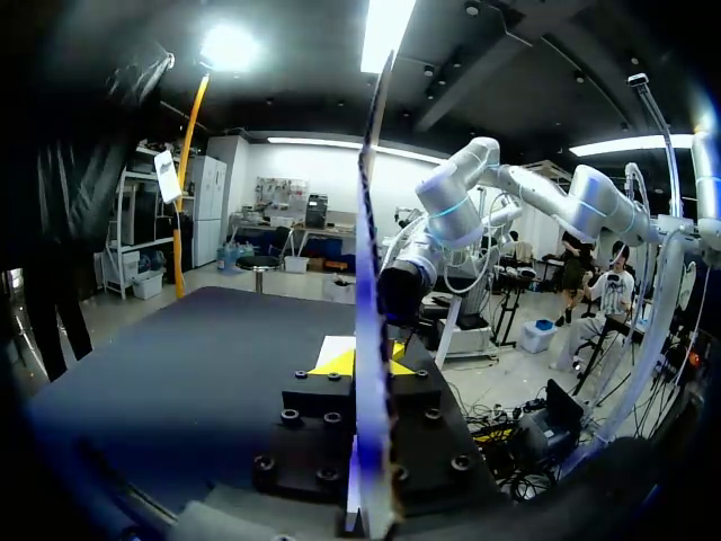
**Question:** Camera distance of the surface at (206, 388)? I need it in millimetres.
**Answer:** Estimated at 266 millimetres.

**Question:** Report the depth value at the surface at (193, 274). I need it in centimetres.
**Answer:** Looks like 301.8 centimetres.

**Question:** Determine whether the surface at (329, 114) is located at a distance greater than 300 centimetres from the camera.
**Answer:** Yes.

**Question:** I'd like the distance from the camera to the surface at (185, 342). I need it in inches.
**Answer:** It's 14.2 inches away.

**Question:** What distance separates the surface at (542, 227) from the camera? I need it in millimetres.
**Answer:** That's 4662 millimetres.

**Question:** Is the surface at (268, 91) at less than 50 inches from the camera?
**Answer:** No.

